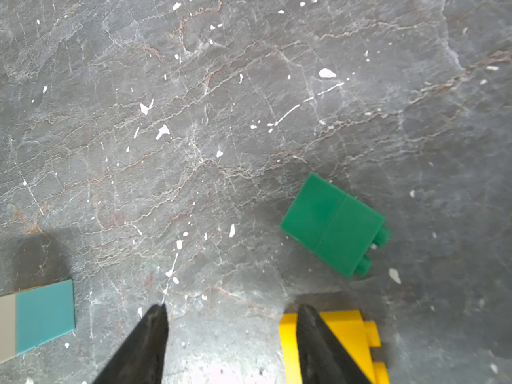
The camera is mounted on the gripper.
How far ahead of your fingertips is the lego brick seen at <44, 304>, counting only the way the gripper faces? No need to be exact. 5 cm
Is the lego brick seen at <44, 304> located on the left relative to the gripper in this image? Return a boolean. True
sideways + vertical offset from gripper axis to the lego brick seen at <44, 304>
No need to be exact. 12 cm left, 6 cm down
